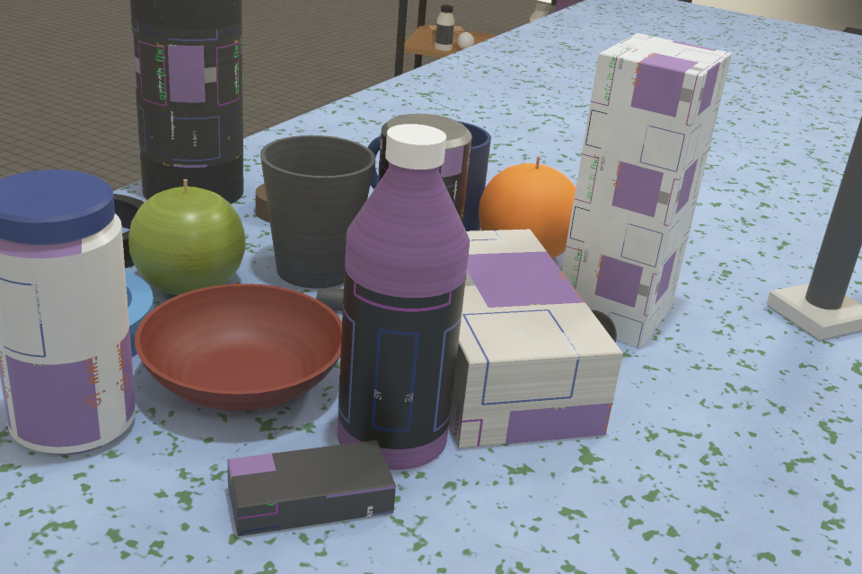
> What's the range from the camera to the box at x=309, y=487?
19.6 in
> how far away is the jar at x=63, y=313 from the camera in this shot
19.2 in
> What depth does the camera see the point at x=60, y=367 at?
19.7 in
